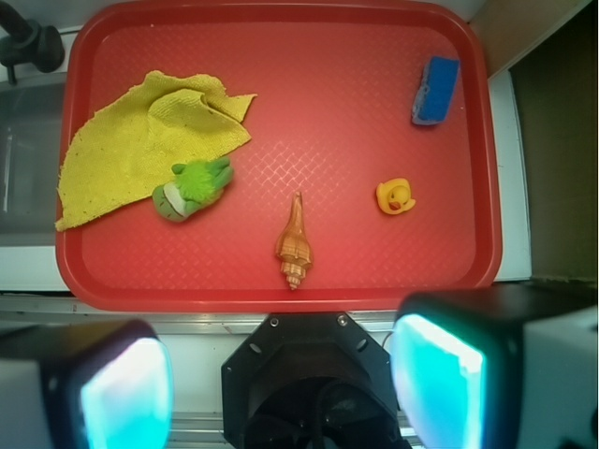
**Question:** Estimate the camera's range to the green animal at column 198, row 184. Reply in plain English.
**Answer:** In this image, the depth of the green animal at column 198, row 184 is roughly 25.7 cm.

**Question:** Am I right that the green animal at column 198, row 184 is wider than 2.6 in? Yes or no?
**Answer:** no

